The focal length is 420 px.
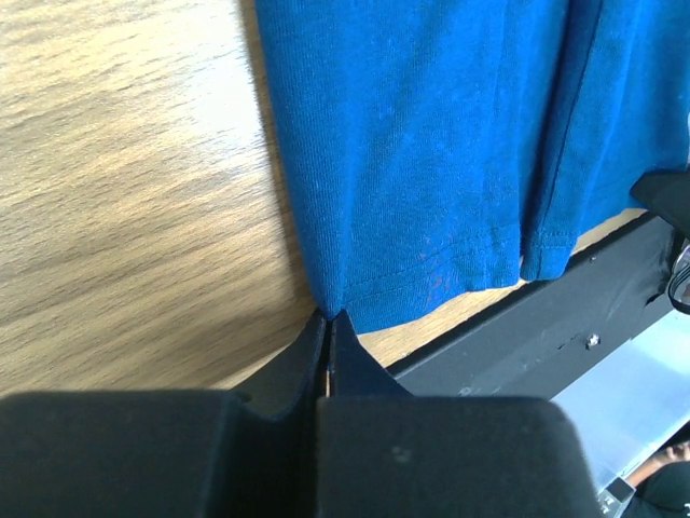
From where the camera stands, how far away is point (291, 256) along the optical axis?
132mm

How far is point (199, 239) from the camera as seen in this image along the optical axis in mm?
113

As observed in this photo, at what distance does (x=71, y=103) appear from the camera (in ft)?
0.279

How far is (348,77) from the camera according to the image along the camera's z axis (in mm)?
110

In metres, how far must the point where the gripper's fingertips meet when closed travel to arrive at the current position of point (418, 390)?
0.086

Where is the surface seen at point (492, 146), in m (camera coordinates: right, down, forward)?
(0.052, -0.043, 0.153)

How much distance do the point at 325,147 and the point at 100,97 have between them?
0.053 meters

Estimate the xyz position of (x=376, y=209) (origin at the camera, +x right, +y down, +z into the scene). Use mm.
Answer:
(9, -18, 138)

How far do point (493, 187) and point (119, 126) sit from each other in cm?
12.6

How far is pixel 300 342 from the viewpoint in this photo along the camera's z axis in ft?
0.355

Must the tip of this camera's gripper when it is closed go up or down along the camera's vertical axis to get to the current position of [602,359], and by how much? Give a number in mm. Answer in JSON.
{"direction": "down", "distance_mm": 57}

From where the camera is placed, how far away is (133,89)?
0.090 metres

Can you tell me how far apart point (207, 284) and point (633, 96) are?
0.198m

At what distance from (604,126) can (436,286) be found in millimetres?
88

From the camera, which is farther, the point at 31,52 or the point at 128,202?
the point at 128,202

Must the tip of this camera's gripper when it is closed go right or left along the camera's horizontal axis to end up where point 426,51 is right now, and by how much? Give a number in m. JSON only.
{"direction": "right", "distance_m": 0.029}

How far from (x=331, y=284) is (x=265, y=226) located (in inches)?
1.09

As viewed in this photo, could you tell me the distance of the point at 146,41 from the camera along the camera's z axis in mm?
87

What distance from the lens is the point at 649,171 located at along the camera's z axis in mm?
217

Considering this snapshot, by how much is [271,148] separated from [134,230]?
4.0 cm

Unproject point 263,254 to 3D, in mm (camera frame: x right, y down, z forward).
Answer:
(-25, -3, 126)

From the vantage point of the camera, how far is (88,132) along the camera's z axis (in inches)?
3.50

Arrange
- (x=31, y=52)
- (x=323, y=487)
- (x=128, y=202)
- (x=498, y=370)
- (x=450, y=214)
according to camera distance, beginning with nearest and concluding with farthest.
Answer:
(x=323, y=487), (x=31, y=52), (x=128, y=202), (x=450, y=214), (x=498, y=370)

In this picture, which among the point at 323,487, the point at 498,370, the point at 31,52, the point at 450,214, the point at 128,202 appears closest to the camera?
the point at 323,487

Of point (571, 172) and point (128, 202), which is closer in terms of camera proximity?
point (128, 202)

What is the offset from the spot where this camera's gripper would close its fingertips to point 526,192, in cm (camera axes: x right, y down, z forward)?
(8.0, -4.8, 2.5)

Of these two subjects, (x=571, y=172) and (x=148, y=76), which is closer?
(x=148, y=76)
